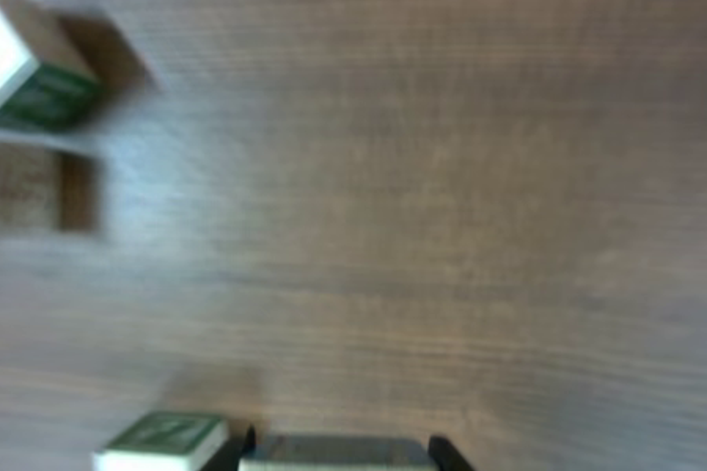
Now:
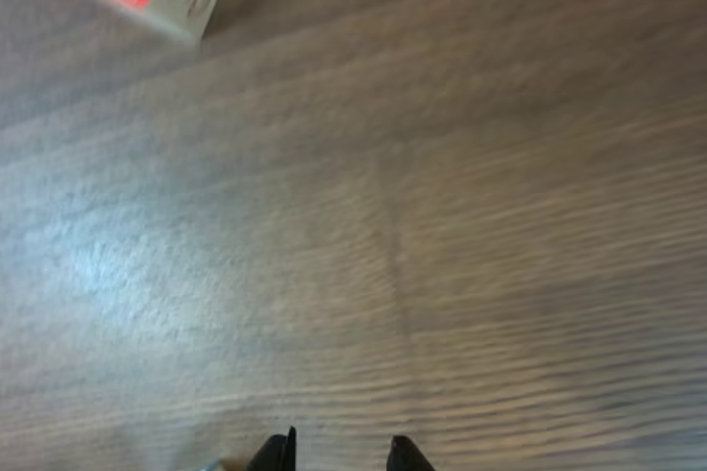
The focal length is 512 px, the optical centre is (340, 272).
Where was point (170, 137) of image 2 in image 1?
[534, 30]
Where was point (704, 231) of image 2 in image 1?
out of view
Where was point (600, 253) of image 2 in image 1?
out of view
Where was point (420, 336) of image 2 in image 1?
out of view
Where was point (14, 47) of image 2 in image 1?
out of view
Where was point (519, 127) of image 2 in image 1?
out of view
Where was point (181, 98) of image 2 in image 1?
out of view
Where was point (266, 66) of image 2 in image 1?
out of view
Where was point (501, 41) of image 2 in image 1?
out of view
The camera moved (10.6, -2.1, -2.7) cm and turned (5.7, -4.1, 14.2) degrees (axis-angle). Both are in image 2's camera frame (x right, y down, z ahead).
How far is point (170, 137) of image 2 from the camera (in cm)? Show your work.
Same point in image 1: (534, 30)
Lens distortion: small
Without the rotation = (534, 30) rotated by (-5.7, 4.1, -14.2) degrees = (508, 41)
Shift in x = 508 - 170 = 338 px
Pixels from centre = 508 - 340 = 168 px
Depth = (focal length · move right - pixels from centre · move ahead) / shift = (512 · 10.6 - 168 · (-2.7)) / 338 = (5427.2 - (-453.6)) / 338 = 5880.8 / 338 = 17.4 cm
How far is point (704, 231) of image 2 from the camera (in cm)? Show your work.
Same point in image 1: out of view, so can't triangulate
Estimated depth ≈ 14.0 cm
